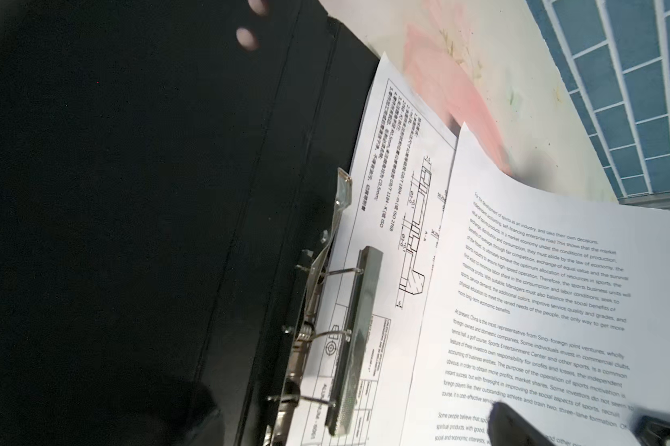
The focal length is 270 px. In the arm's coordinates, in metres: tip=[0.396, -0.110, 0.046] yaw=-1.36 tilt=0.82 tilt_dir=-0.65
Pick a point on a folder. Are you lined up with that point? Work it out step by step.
Folder: pixel (146, 206)
Where the gripper would land if it went straight down: (329, 399)
Offset right in the picture ≈ -0.056 m
Offset up in the picture ≈ 0.066 m
Picture right, in the arm's axes = (cos(yaw), sin(yaw)) = (cos(-1.36), sin(-1.36)) = (0.209, -0.978)
Picture up, in the arm's axes = (-sin(yaw), cos(yaw)) = (0.978, 0.209)
Move = offset right · picture right + offset up · picture up = -0.056 · (0.209, -0.978) + 0.066 · (0.978, 0.209) = (0.053, 0.069) m
Target = tip + move = (0.396, -0.110) + (0.053, 0.069) = (0.449, -0.041) m
Distance to move = √(0.053² + 0.069²) = 0.087 m
Lined up (within 0.02 m)? 0.087 ≥ 0.02, so no
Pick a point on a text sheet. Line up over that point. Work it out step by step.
Text sheet: pixel (564, 308)
Where the gripper would land if it went straight down: (329, 399)
Offset right in the picture ≈ 0.200 m
Offset up in the picture ≈ 0.016 m
Picture right, in the arm's axes = (cos(yaw), sin(yaw)) = (cos(-1.36), sin(-1.36)) = (0.209, -0.978)
Picture up, in the arm's axes = (-sin(yaw), cos(yaw)) = (0.978, 0.209)
Move = offset right · picture right + offset up · picture up = 0.200 · (0.209, -0.978) + 0.016 · (0.978, 0.209) = (0.057, -0.192) m
Target = tip + move = (0.396, -0.110) + (0.057, -0.192) = (0.453, -0.302) m
Distance to move = √(0.057² + (-0.192)²) = 0.200 m
Already lined up (within 0.02 m)? 0.200 ≥ 0.02, so no
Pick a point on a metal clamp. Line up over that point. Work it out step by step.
Metal clamp: pixel (355, 338)
Where the gripper would land if it went straight down: (329, 399)
Offset right in the picture ≈ 0.010 m
Offset up in the picture ≈ 0.020 m
Picture right, in the arm's axes = (cos(yaw), sin(yaw)) = (cos(-1.36), sin(-1.36)) = (0.209, -0.978)
Picture up, in the arm's axes = (-sin(yaw), cos(yaw)) = (0.978, 0.209)
Move = offset right · picture right + offset up · picture up = 0.010 · (0.209, -0.978) + 0.020 · (0.978, 0.209) = (0.022, -0.006) m
Target = tip + move = (0.396, -0.110) + (0.022, -0.006) = (0.418, -0.116) m
Distance to move = √(0.022² + (-0.006)²) = 0.023 m
Already lined up (within 0.02 m)? 0.023 ≥ 0.02, so no
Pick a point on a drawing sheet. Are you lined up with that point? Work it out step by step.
Drawing sheet: pixel (399, 206)
Where the gripper would land if it went straight down: (329, 399)
Offset right in the picture ≈ 0.060 m
Offset up in the picture ≈ 0.080 m
Picture right, in the arm's axes = (cos(yaw), sin(yaw)) = (cos(-1.36), sin(-1.36)) = (0.209, -0.978)
Picture up, in the arm's axes = (-sin(yaw), cos(yaw)) = (0.978, 0.209)
Move = offset right · picture right + offset up · picture up = 0.060 · (0.209, -0.978) + 0.080 · (0.978, 0.209) = (0.091, -0.042) m
Target = tip + move = (0.396, -0.110) + (0.091, -0.042) = (0.487, -0.152) m
Distance to move = √(0.091² + (-0.042)²) = 0.100 m
Lined up (within 0.02 m)? 0.100 ≥ 0.02, so no
